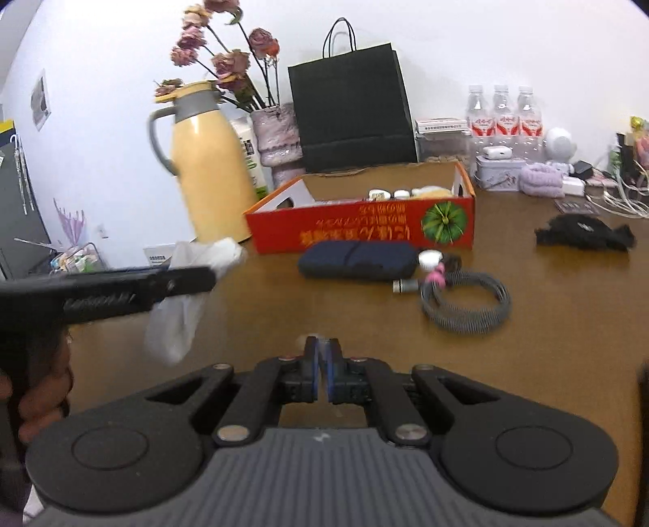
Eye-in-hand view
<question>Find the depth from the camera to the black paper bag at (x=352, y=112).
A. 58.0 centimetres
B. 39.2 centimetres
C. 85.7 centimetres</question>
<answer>A</answer>
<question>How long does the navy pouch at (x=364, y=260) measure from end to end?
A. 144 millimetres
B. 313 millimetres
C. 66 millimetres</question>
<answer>A</answer>
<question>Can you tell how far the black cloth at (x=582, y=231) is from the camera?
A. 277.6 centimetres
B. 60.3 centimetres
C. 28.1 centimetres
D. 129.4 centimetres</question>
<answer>C</answer>
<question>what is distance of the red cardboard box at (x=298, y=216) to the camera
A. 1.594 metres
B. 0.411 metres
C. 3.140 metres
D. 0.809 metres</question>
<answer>B</answer>
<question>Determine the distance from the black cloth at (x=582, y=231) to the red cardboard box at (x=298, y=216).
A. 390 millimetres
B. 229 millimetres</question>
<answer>A</answer>
